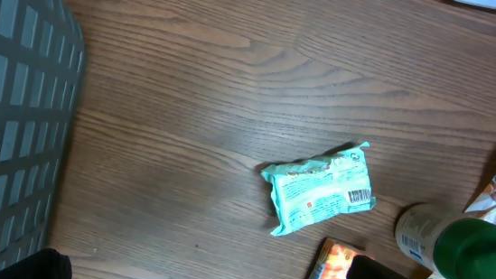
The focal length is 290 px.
Q: If this image were rotated a full 360 degrees, on which side of the green lid located at x=464, y=248 would the teal packet located at x=322, y=188 be, right or left?
A: Left
Q: When laying out callouts, which side of the barcode located at x=358, y=195, left or right, is farther from the gripper?
A: Right
Q: A tray lid slides in from the camera's right side. Which is hidden first: the barcode located at x=358, y=195 or the green lid located at x=464, y=248?
A: The green lid
Q: Which answer, right or left, is the true side of the gripper where the teal packet located at x=322, y=188 sits in the camera view?
A: Right
